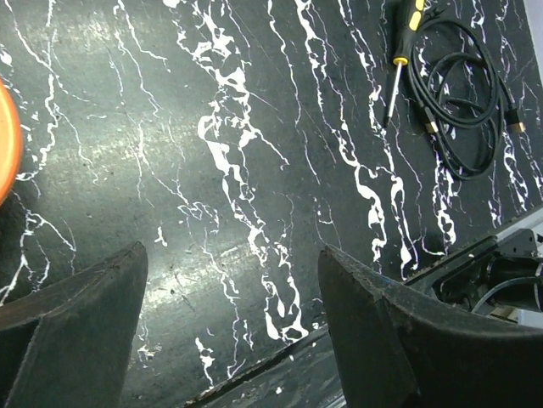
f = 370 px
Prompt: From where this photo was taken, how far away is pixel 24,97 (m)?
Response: 0.237 meters.

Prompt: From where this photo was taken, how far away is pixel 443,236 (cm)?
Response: 44.7 centimeters.

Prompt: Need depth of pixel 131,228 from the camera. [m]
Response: 0.269 meters.

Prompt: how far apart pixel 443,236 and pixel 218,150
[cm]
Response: 29.3 centimeters.

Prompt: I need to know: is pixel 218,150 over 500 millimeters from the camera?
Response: No.

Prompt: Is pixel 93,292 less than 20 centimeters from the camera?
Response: Yes.

